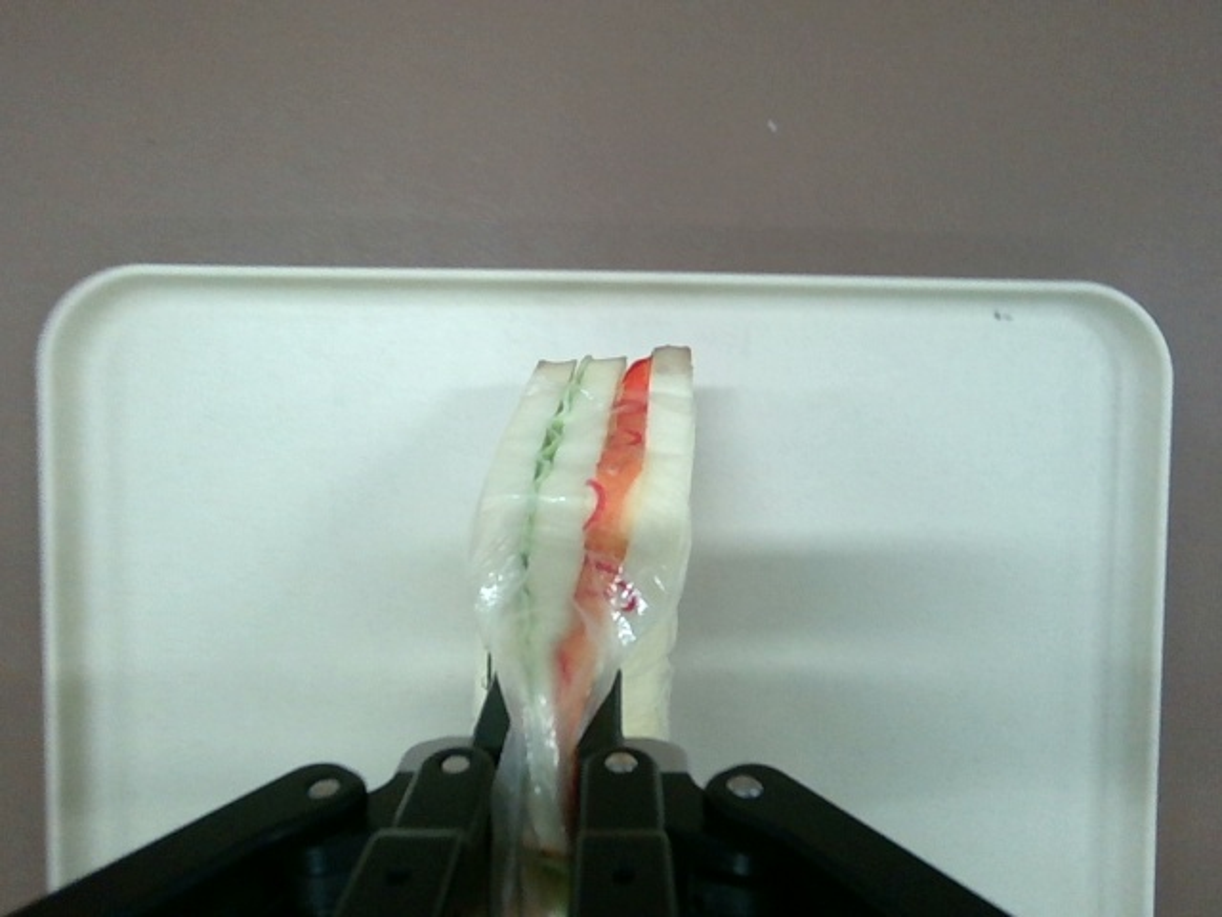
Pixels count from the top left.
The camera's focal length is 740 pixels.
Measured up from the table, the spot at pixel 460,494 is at 0mm.
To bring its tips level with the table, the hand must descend 93mm.
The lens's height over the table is 255mm.
